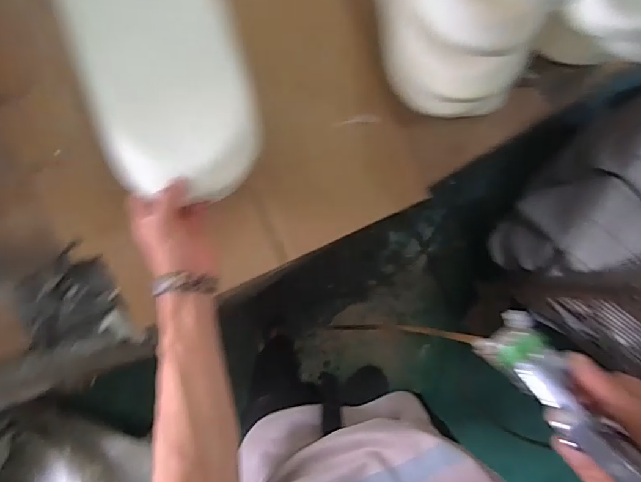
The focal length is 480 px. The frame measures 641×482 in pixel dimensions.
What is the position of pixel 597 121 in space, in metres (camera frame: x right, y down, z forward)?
(0.843, -0.359, 1.487)

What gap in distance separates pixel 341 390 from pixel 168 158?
3.596ft

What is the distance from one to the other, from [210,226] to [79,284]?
0.707 ft

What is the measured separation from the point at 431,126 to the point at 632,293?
19.48 inches

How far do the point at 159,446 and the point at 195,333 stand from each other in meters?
0.113

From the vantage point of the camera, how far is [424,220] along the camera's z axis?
1.490 meters

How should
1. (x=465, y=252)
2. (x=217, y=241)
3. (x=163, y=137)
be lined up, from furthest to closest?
(x=465, y=252)
(x=217, y=241)
(x=163, y=137)

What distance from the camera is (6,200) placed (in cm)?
69.2

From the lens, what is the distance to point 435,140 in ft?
2.390

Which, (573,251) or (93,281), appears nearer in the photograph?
(93,281)

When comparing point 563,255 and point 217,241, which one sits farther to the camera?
point 563,255

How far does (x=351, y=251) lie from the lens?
4.860 feet

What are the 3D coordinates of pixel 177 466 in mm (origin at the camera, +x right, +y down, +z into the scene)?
(-130, 205, 420)

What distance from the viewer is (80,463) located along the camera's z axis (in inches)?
50.59

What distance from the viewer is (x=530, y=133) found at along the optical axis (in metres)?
1.446

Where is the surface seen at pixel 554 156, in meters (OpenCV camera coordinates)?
(0.720, -0.254, 1.495)

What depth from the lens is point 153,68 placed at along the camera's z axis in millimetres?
571

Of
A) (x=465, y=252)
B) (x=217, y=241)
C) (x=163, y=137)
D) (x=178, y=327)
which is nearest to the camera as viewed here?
(x=178, y=327)

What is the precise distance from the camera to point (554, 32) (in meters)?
0.578

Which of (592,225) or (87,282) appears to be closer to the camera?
(87,282)

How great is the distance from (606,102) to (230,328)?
134.9 cm

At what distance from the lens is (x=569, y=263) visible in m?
1.159

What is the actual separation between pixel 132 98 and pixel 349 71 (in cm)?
32.0
